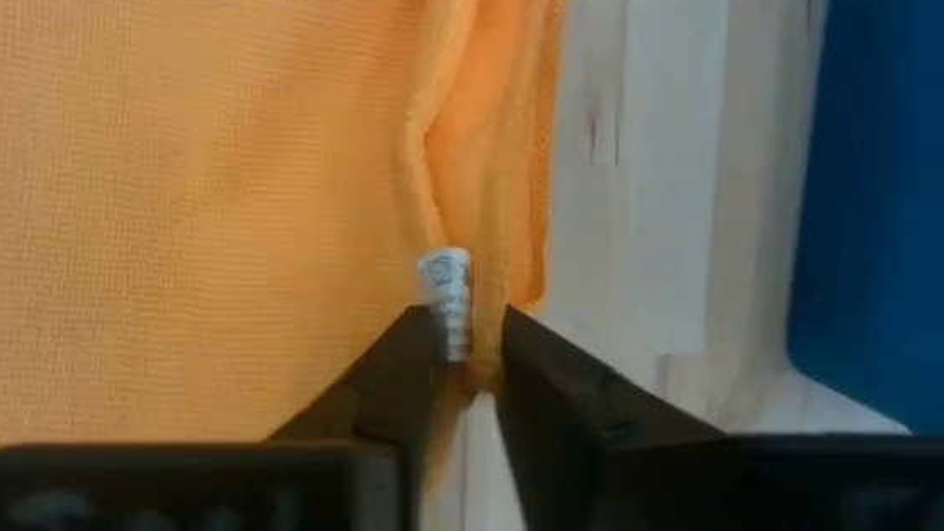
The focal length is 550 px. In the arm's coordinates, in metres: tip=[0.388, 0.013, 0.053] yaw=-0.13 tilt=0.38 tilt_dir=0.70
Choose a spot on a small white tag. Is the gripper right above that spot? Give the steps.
Small white tag: pixel (449, 299)
Going straight down, the gripper lands at: (456, 324)
Offset right in the picture ≈ -0.003 m
Offset up in the picture ≈ 0.006 m
Picture right, in the arm's axes = (cos(yaw), sin(yaw)) = (cos(-0.13), sin(-0.13)) = (0.992, -0.130)
Picture up, in the arm's axes = (-sin(yaw), cos(yaw)) = (0.130, 0.992)
Move = offset right × picture right + offset up × picture up = -0.003 × (0.992, -0.130) + 0.006 × (0.130, 0.992) = (-0.002, 0.006) m
New position = tip + move = (0.388, 0.013) + (-0.002, 0.006) = (0.386, 0.019) m
Distance to move = √((-0.002)² + 0.006²) = 0.006 m
Lined up (within 0.02 m)? 0.006 < 0.02, so yes
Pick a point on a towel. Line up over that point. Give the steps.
Towel: pixel (167, 145)
Going straight down, the gripper lands at: (456, 324)
Offset right in the picture ≈ -0.059 m
Offset up in the picture ≈ 0.038 m
Picture right, in the arm's axes = (cos(yaw), sin(yaw)) = (cos(-0.13), sin(-0.13)) = (0.992, -0.130)
Picture up, in the arm's axes = (-sin(yaw), cos(yaw)) = (0.130, 0.992)
Move = offset right × picture right + offset up × picture up = -0.059 × (0.992, -0.130) + 0.038 × (0.130, 0.992) = (-0.054, 0.045) m
New position = tip + move = (0.388, 0.013) + (-0.054, 0.045) = (0.334, 0.058) m
Distance to move = √((-0.054)² + 0.045²) = 0.070 m
Lined up before moving (within 0.02 m)? 0.070 ≥ 0.02, so no
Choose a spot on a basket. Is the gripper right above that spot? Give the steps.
Basket: pixel (878, 162)
Going straight down, the gripper lands at: (456, 324)
Offset right in the picture ≈ 0.175 m
Offset up in the picture ≈ 0.035 m
Picture right, in the arm's axes = (cos(yaw), sin(yaw)) = (cos(-0.13), sin(-0.13)) = (0.992, -0.130)
Picture up, in the arm's axes = (-sin(yaw), cos(yaw)) = (0.130, 0.992)
Move = offset right × picture right + offset up × picture up = 0.175 × (0.992, -0.130) + 0.035 × (0.130, 0.992) = (0.178, 0.012) m
New position = tip + move = (0.388, 0.013) + (0.178, 0.012) = (0.566, 0.025) m
Distance to move = √(0.178² + 0.012²) = 0.178 m
Lined up (within 0.02 m)? 0.178 ≥ 0.02, so no
